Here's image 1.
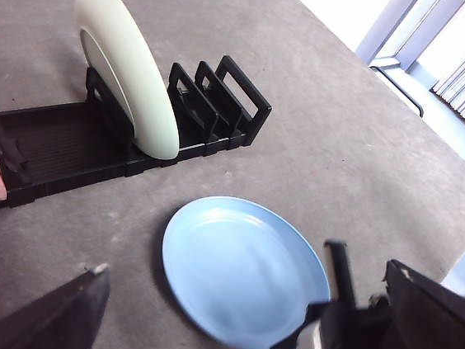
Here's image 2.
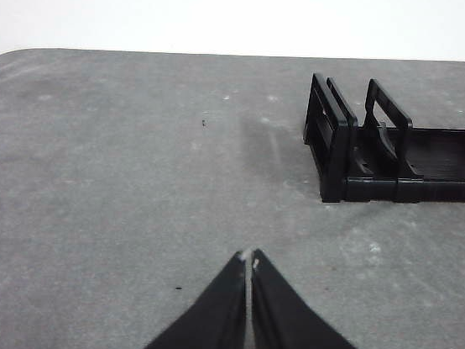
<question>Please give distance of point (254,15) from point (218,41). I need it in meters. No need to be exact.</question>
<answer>About 0.08 meters.</answer>
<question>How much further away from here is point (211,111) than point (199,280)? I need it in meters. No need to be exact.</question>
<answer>About 0.23 meters.</answer>
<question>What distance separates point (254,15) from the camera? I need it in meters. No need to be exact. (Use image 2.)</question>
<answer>About 0.67 meters.</answer>
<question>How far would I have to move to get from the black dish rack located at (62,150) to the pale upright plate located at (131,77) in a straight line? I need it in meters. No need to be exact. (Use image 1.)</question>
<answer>About 0.16 meters.</answer>
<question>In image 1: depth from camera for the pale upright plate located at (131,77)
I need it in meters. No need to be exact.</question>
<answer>About 0.34 meters.</answer>
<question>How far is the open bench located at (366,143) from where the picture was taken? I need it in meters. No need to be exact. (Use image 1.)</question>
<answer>About 0.74 meters.</answer>
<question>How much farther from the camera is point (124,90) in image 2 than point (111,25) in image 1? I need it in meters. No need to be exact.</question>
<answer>0.21 meters.</answer>
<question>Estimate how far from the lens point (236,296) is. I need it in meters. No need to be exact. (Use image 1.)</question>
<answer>About 0.41 meters.</answer>
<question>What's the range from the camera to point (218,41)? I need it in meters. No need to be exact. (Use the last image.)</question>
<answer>About 0.69 meters.</answer>
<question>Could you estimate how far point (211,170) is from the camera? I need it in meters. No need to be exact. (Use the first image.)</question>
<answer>About 0.53 meters.</answer>
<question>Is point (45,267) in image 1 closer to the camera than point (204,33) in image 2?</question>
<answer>Yes.</answer>
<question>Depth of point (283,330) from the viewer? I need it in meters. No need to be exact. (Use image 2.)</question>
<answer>About 0.08 meters.</answer>
